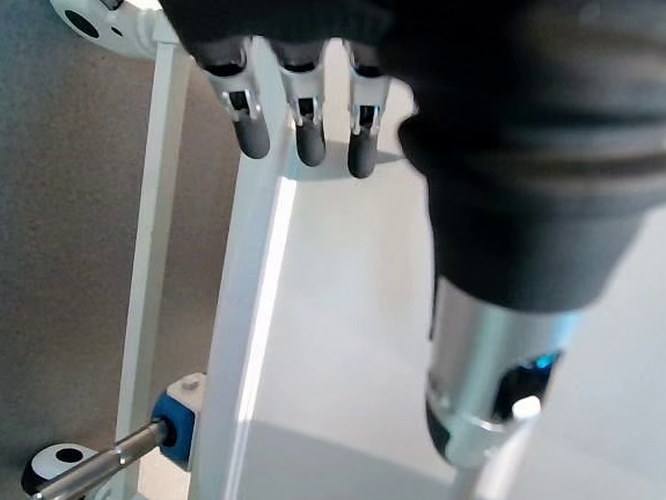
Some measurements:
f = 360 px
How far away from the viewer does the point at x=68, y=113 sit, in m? about 0.532 metres
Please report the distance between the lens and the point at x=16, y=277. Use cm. about 52.7 centimetres
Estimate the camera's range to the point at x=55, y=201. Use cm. about 54.4 centimetres
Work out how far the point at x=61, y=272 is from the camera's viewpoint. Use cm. about 56.7 centimetres
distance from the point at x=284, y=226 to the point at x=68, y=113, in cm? about 51.2 centimetres
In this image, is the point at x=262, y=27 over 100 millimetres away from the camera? no
